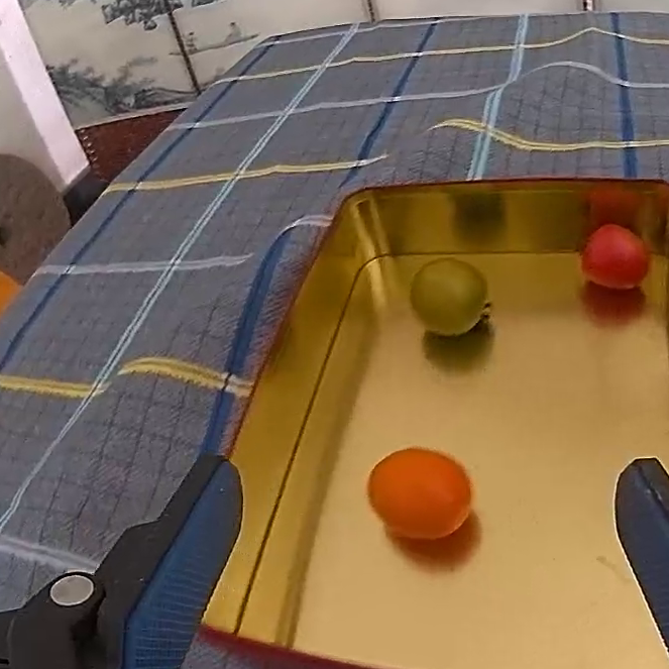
Q1. One person says the green fruit at 448,287 is left of the red fruit at 616,255 in the camera view; another says right. Which word did the mistaken person use: left or right?
A1. Right.

Q2. If the red fruit at 616,255 were nudged slightly to the right from the camera's view, would the red fruit at 616,255 and the orange fruit at 420,491 end up further apart or closer together?
A2. Further apart.

